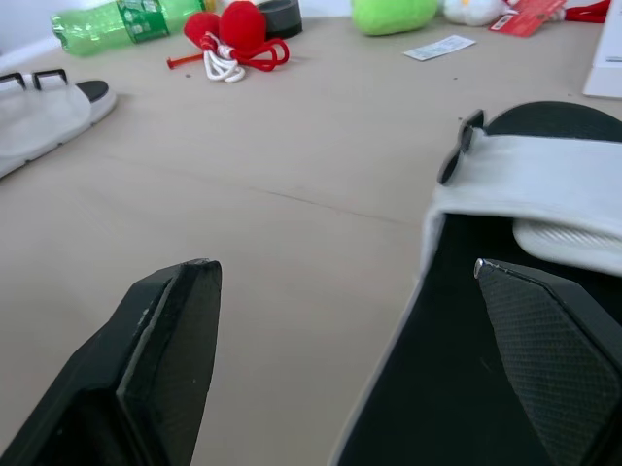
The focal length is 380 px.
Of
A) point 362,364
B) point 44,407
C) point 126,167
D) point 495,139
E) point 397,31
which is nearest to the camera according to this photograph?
point 44,407

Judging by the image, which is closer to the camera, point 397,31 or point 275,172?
point 275,172

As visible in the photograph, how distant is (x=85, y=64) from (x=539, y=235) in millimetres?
712

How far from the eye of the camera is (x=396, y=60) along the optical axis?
1.385 ft

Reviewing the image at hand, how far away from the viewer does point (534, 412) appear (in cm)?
7.5

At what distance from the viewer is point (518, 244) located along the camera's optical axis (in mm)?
176

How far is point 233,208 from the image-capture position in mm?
264

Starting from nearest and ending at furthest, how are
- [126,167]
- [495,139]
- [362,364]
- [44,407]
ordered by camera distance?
[44,407] < [362,364] < [495,139] < [126,167]

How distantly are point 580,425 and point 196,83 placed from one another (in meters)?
0.501

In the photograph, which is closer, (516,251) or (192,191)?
(516,251)

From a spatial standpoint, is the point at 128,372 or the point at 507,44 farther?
the point at 507,44

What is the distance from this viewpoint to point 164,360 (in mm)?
61

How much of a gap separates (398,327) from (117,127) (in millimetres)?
385

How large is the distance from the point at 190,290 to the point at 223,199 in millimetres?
207

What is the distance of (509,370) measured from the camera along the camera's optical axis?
0.280 ft

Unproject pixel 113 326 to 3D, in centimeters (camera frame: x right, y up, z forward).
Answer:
(-3.2, -1.5, 6.2)

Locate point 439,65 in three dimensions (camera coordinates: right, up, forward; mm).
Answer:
(133, 176, 393)

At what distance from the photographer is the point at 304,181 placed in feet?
0.900

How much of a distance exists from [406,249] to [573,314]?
0.441 ft

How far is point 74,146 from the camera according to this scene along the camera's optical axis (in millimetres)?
395

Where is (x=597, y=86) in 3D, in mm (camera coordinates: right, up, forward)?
(224, 117, 296)

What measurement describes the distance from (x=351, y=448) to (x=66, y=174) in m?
0.348

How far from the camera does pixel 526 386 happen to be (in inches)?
3.08
